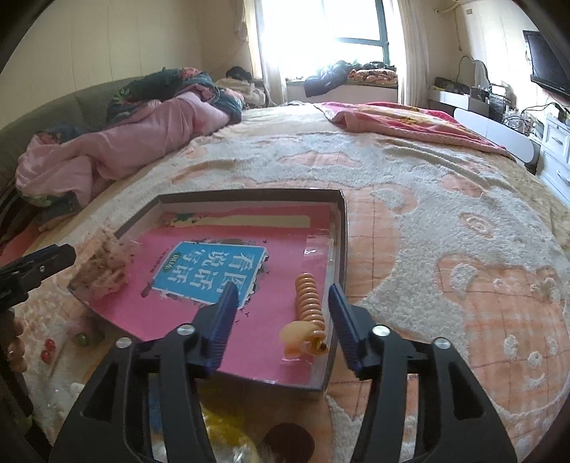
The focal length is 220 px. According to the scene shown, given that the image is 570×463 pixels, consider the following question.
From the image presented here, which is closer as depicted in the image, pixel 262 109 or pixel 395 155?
pixel 395 155

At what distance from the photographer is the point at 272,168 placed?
438 mm

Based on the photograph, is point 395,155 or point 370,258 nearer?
point 370,258

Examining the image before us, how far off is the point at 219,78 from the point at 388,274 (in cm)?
297.5

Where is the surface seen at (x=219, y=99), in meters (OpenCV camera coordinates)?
(-0.338, -0.719, 0.976)

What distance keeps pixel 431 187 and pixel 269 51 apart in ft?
8.221

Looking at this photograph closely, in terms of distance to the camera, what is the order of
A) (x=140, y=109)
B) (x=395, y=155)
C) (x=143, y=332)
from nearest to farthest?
(x=143, y=332) → (x=395, y=155) → (x=140, y=109)

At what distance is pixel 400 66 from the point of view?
5.732 ft

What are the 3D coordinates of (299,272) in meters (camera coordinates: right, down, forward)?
(0.016, 0.037, 0.210)

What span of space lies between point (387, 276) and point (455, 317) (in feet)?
0.270

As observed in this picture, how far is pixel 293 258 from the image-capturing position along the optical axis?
227 millimetres

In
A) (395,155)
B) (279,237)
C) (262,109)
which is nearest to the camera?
(279,237)

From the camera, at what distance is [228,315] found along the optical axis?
9.4 centimetres

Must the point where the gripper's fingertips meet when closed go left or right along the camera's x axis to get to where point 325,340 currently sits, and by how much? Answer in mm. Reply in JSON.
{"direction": "right", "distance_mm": 27}

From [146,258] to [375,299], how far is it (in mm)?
276

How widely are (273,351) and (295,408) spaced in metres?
0.048

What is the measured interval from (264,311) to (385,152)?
1.520ft

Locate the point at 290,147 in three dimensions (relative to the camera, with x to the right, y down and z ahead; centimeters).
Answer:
(2.0, -22.0, 53.0)

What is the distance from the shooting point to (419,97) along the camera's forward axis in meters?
1.860

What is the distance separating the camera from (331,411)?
4.11 inches

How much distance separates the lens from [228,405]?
0.113 meters

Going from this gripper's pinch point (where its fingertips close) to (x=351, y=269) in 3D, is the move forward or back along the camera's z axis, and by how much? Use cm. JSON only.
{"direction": "forward", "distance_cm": 7.9}

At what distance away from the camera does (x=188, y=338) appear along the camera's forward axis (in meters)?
0.069

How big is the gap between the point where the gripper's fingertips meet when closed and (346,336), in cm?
5.4

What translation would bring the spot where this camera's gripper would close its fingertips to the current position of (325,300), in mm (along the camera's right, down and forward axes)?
(36, 20, 50)

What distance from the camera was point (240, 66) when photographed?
6.744 ft

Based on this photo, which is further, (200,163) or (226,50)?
(226,50)
